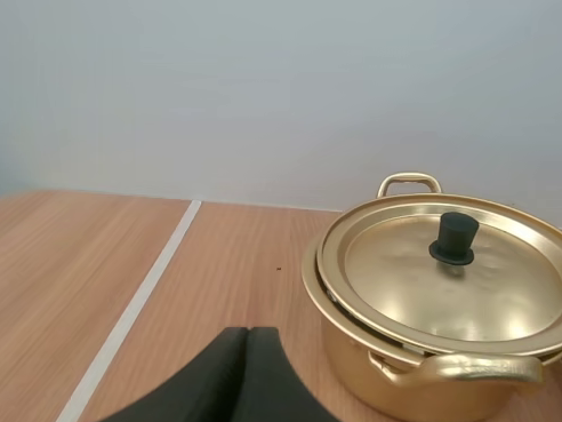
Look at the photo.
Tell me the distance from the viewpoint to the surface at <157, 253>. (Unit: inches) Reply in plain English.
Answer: The distance from the camera to the surface at <157, 253> is 16.2 inches.
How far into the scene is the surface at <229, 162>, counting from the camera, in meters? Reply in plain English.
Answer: The surface at <229, 162> sits 0.478 meters from the camera.
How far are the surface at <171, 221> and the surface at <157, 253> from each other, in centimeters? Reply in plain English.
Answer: The vector from the surface at <171, 221> to the surface at <157, 253> has a length of 5.9 centimeters.
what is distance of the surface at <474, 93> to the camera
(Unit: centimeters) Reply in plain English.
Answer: The z-distance from the camera to the surface at <474, 93> is 40.9 centimeters.
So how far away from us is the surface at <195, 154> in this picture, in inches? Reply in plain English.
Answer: From where the picture was taken, the surface at <195, 154> is about 18.8 inches away.
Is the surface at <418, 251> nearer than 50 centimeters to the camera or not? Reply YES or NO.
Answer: YES
